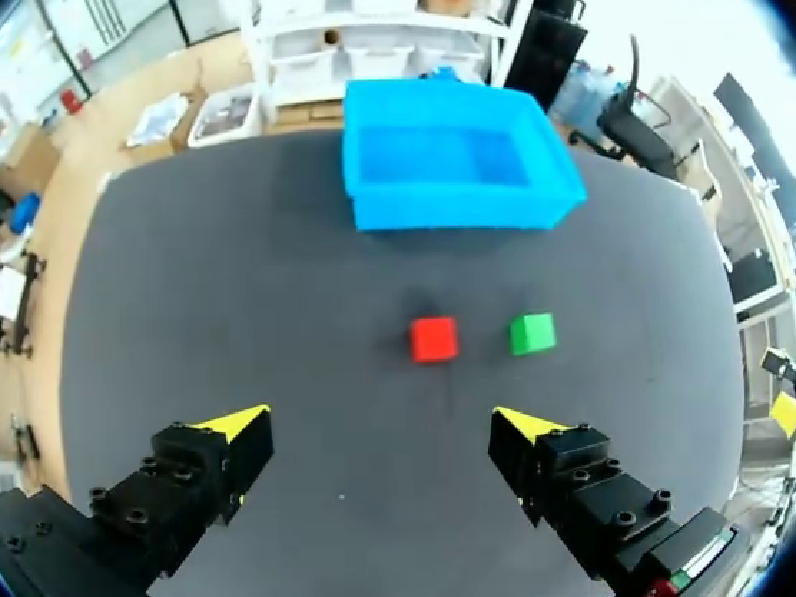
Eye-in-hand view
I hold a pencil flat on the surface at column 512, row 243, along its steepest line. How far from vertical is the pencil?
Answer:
about 90 deg
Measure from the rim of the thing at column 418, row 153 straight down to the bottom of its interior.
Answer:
about 6.9 centimeters
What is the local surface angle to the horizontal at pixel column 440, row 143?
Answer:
about 2 deg
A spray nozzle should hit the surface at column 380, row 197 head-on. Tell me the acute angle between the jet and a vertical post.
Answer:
about 86 deg
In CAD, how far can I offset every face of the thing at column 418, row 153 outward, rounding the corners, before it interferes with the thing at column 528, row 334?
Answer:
about 9.4 centimeters
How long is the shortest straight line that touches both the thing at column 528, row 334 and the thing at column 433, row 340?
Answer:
about 5.0 centimeters
